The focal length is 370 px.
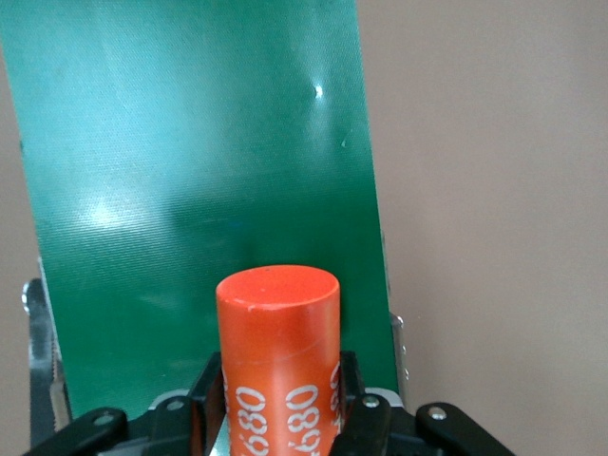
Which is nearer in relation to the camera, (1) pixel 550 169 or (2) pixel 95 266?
(2) pixel 95 266

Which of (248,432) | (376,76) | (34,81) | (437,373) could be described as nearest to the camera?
(248,432)

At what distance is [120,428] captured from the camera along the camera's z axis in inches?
4.13

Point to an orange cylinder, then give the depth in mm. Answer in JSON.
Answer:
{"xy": [277, 333], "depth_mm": 117}

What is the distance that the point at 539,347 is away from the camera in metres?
0.278

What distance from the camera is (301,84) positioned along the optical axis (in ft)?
0.546

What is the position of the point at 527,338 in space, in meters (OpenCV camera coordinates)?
(0.167, 0.081, 0.276)

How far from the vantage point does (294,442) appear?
0.125 metres

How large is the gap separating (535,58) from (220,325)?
28.5 centimetres

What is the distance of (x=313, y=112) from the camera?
168mm

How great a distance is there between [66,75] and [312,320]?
14.2 cm

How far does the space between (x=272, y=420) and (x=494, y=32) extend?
28.4cm

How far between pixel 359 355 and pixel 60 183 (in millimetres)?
155

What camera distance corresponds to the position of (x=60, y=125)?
0.500 ft

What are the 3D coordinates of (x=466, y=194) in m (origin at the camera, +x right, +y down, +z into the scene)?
(0.114, -0.027, 0.261)

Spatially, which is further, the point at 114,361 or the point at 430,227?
the point at 430,227

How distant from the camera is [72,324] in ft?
0.519

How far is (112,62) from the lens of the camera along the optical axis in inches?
6.06
